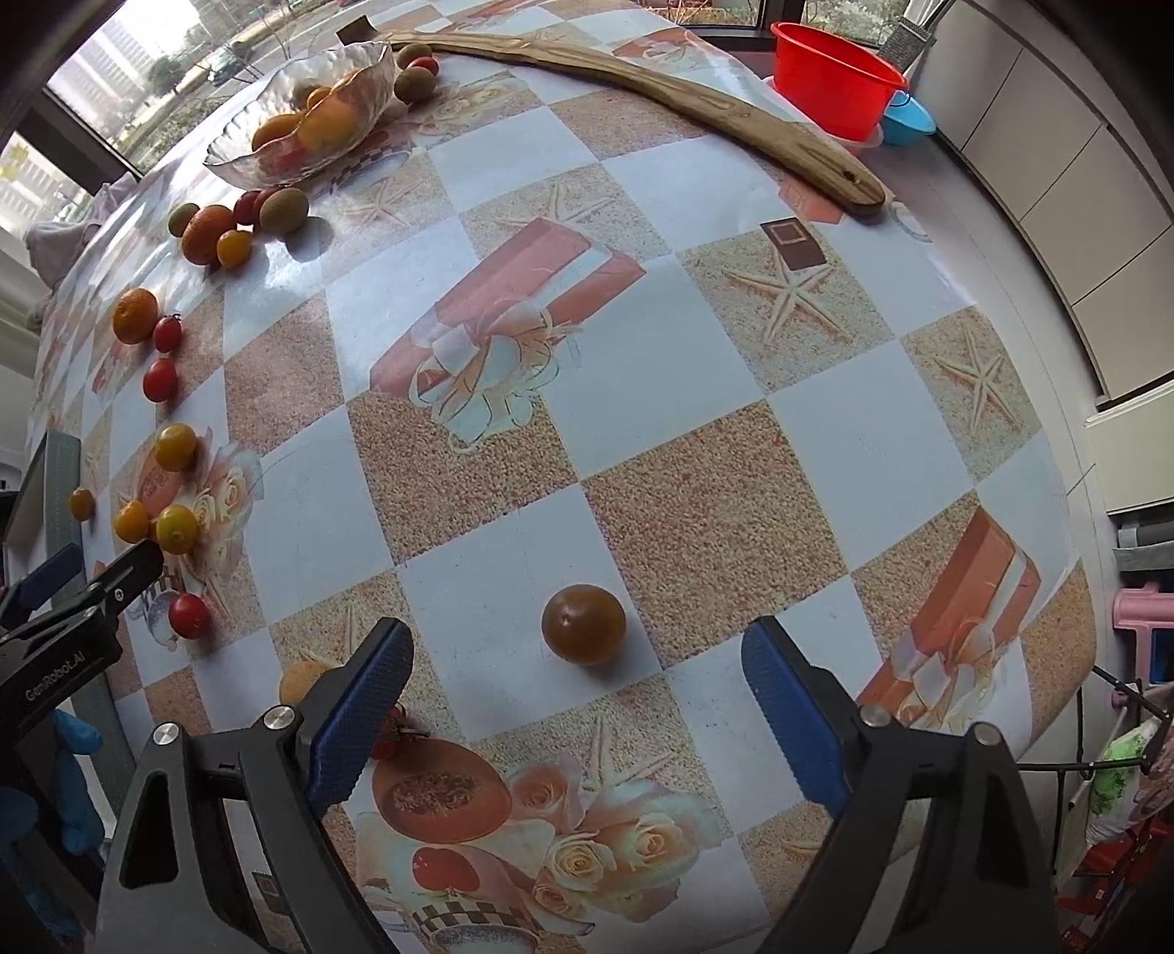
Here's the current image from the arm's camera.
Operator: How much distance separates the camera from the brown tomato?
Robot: 113 mm.
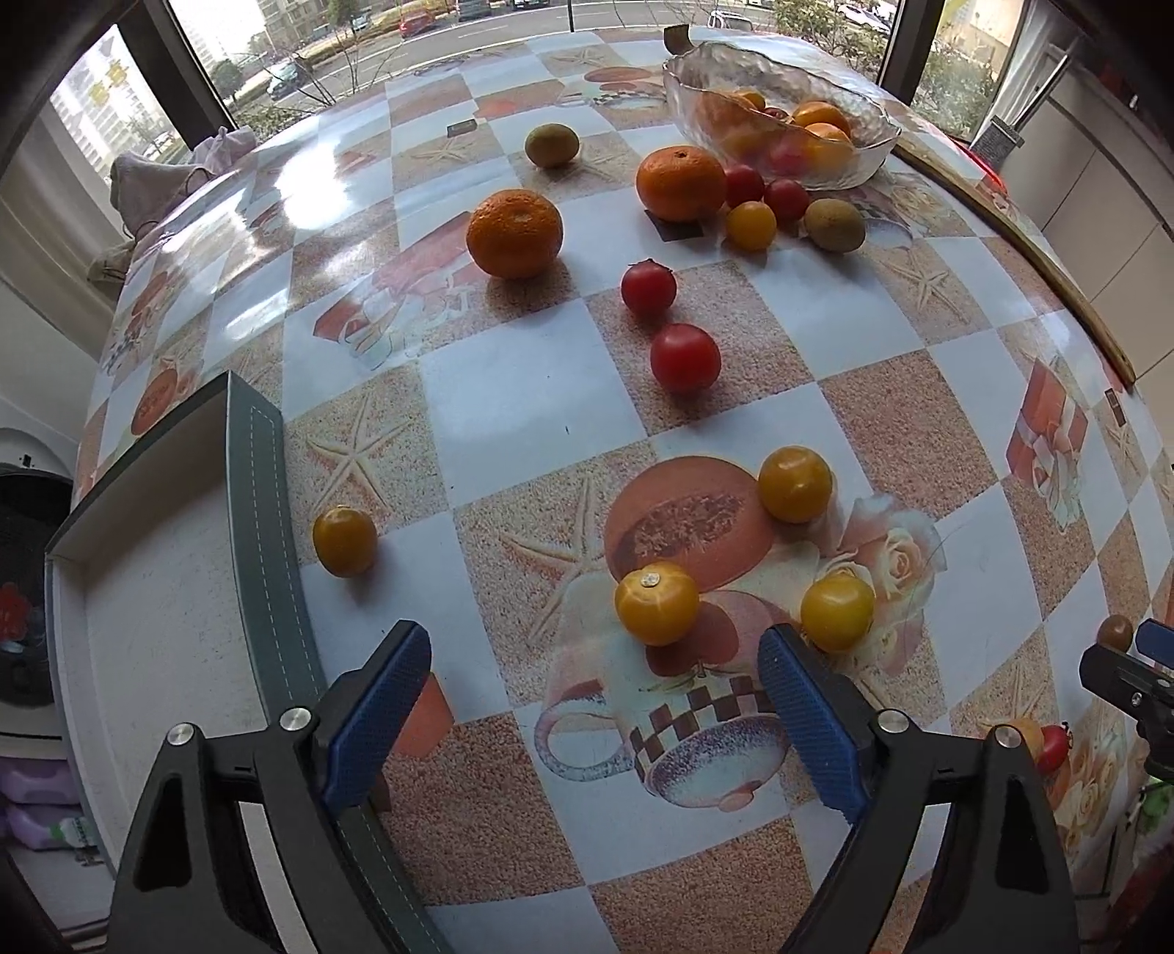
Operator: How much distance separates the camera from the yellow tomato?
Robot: 108 mm.
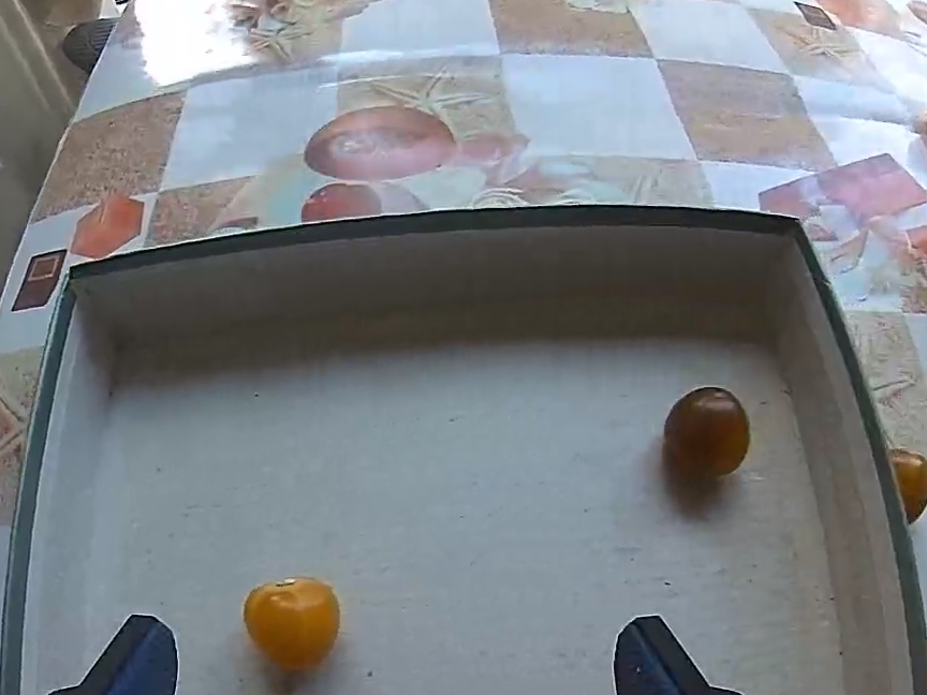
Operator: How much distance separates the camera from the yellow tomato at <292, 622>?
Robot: 138 mm.
